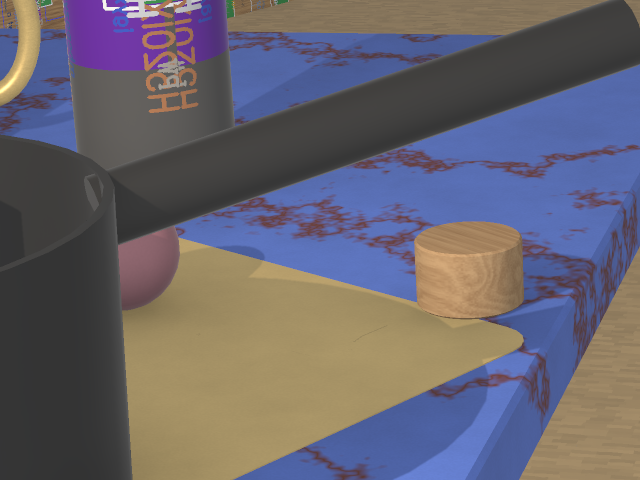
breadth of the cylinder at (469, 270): 3.7 centimeters
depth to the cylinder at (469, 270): 79.0 centimeters
